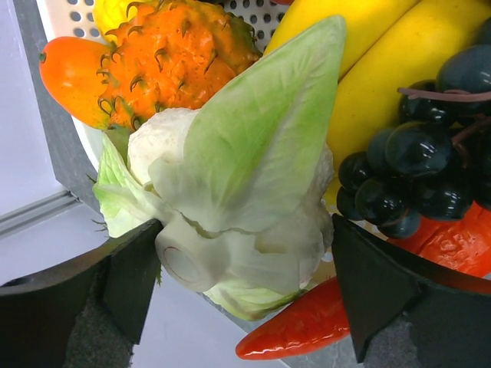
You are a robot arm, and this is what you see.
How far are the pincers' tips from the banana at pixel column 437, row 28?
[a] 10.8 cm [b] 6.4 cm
[a]
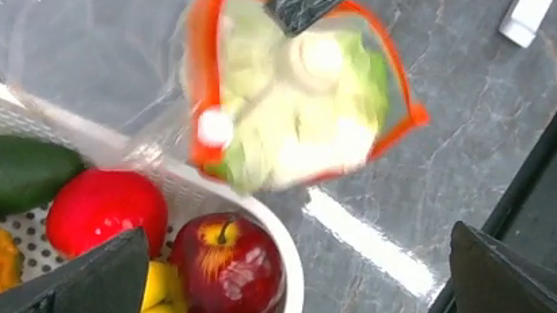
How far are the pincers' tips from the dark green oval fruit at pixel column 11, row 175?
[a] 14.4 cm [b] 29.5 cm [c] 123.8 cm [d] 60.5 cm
[b]
